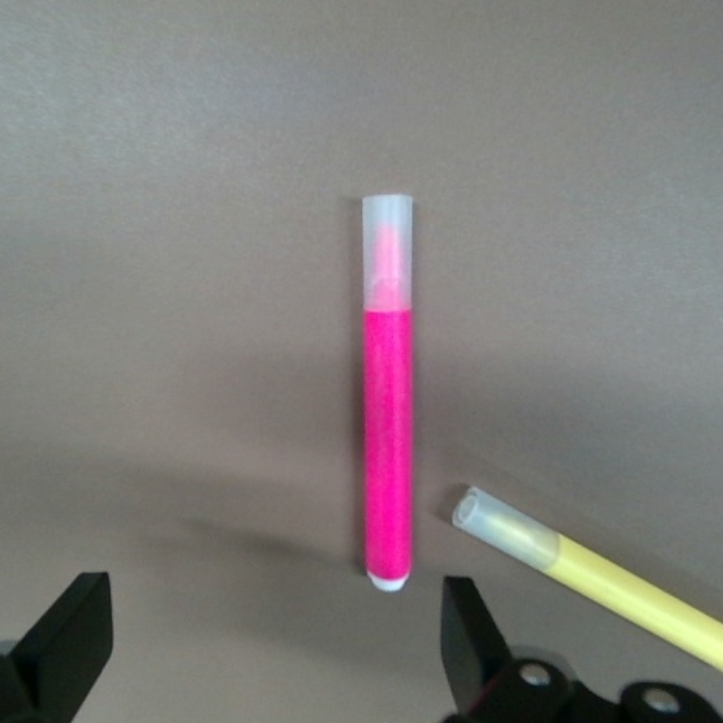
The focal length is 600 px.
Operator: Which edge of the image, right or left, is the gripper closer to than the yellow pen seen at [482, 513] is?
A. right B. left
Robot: B. left
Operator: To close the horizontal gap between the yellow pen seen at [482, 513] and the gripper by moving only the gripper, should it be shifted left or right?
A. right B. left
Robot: A. right
